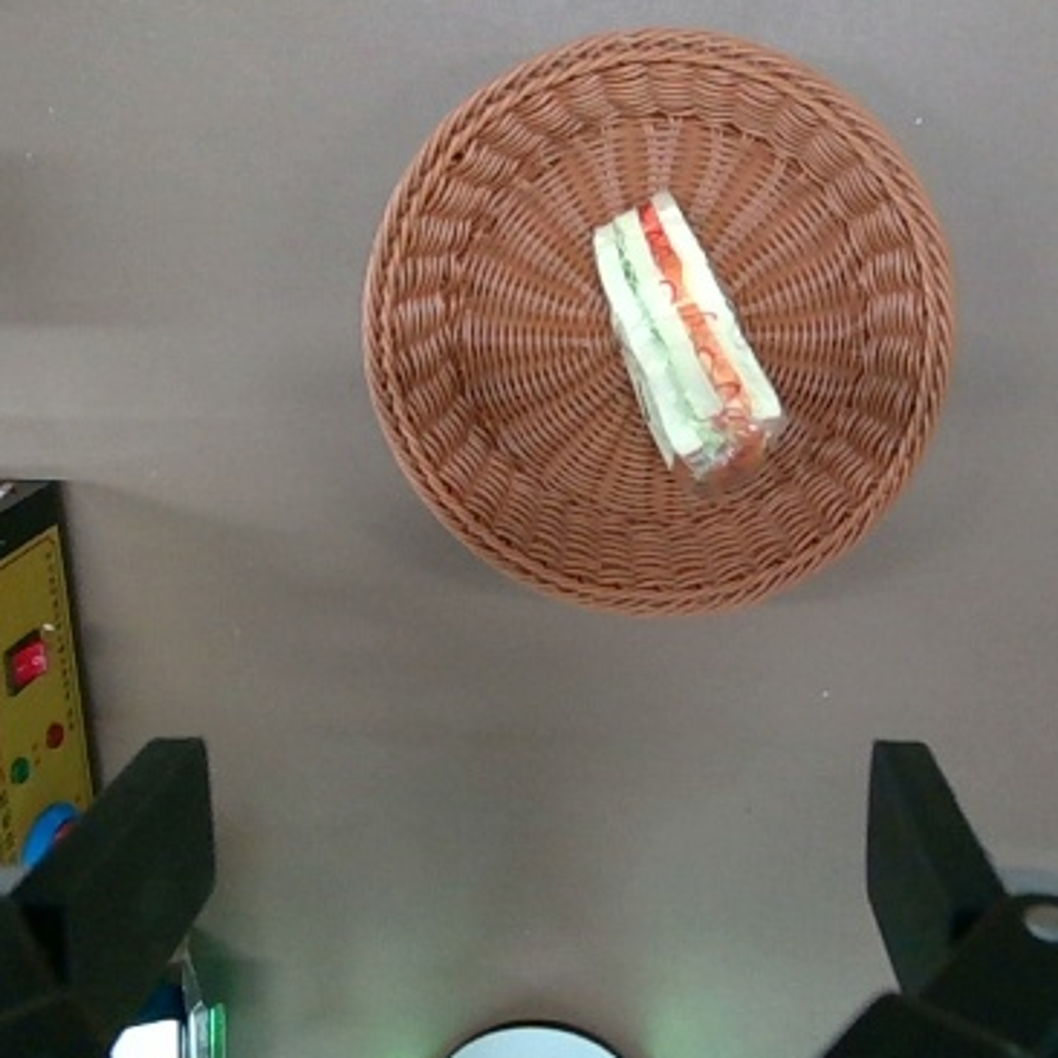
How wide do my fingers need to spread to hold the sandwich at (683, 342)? 5.3 centimetres.
